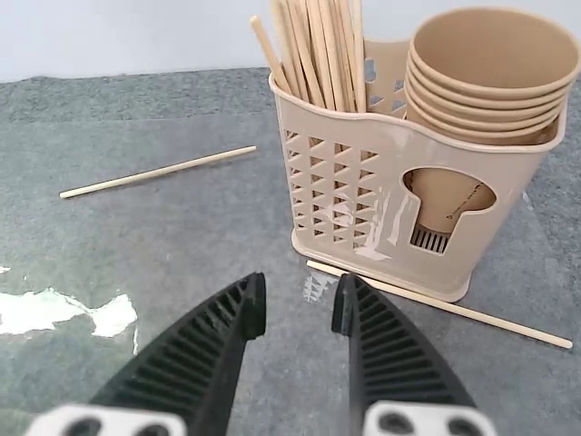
Which of the two, the basket at 363,218 or point 253,268, is further from the camera?
point 253,268
Which of the two, point 192,144 or point 187,79, is further from the camera?
point 187,79
Which of the two, point 126,66 or point 90,340, is further from the camera?
point 126,66
Which of the two, point 147,395 or point 287,289, is further from the camera?
point 287,289
